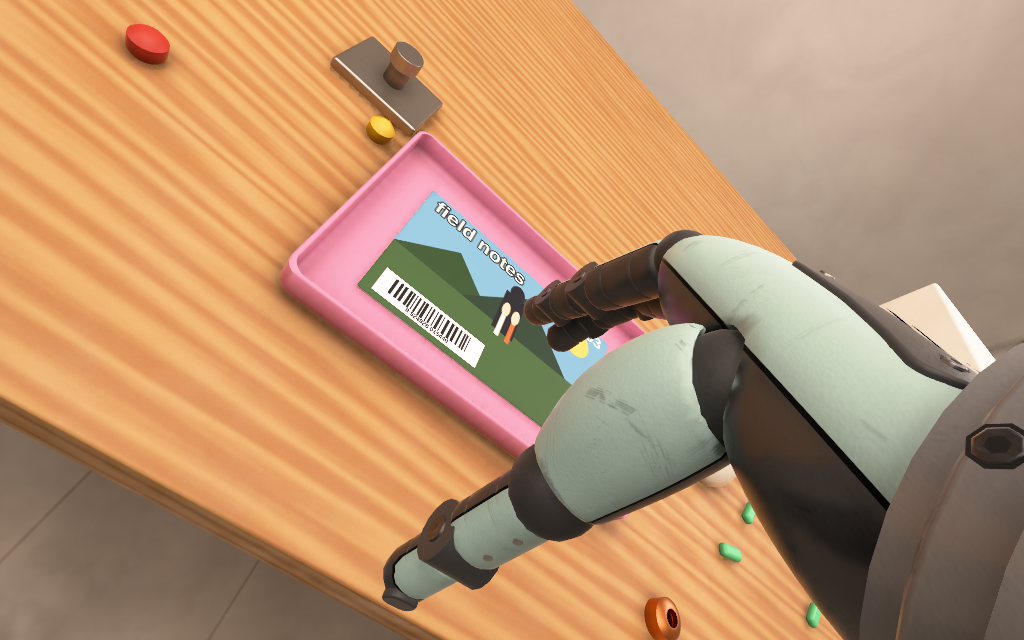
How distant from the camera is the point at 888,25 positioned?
190.1cm

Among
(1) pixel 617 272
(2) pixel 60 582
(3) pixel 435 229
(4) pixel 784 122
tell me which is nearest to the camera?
(1) pixel 617 272

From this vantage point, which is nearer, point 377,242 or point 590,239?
point 377,242

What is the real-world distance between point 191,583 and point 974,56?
294.5cm

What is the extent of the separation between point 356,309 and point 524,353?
18.0 centimetres

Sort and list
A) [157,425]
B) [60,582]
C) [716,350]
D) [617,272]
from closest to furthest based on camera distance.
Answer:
[716,350], [617,272], [157,425], [60,582]

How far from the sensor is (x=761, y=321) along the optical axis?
0.237 feet

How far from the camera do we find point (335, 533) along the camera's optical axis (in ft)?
1.069

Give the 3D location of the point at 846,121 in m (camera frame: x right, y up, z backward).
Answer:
(1.464, 0.869, -2.152)

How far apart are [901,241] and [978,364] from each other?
1910 millimetres

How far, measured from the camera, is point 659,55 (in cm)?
218.0

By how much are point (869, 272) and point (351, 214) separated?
9.635 feet

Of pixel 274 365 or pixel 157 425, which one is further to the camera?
pixel 274 365

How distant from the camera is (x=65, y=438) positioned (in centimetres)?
27.1

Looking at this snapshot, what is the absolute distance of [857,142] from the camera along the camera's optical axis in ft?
7.198

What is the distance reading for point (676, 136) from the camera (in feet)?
4.064

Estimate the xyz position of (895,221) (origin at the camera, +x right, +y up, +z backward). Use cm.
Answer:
(185.0, 47.5, -237.2)

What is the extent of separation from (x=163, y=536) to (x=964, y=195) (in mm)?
3118

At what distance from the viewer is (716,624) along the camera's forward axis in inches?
20.61

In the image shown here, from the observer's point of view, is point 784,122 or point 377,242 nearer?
point 377,242

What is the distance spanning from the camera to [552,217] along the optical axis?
26.84 inches

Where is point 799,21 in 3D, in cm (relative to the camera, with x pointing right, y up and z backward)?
(115.0, 119.4, -196.8)

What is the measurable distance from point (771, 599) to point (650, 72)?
2.215m
